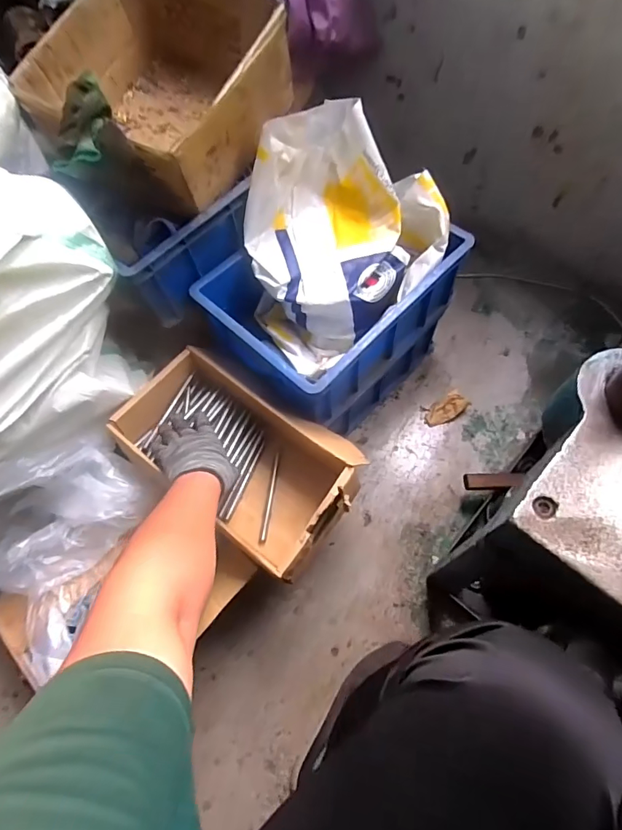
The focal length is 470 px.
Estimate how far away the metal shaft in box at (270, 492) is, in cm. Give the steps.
Endpoints: (277, 451), (261, 545)
Real size ≈ 15.7 cm
Size in pixels = √((277 − 261)² + (545 − 451)²) = 95 px
Distance = focal length × real size ÷ size in pixels = 470 × 15.7 ÷ 95 = 77.7 cm
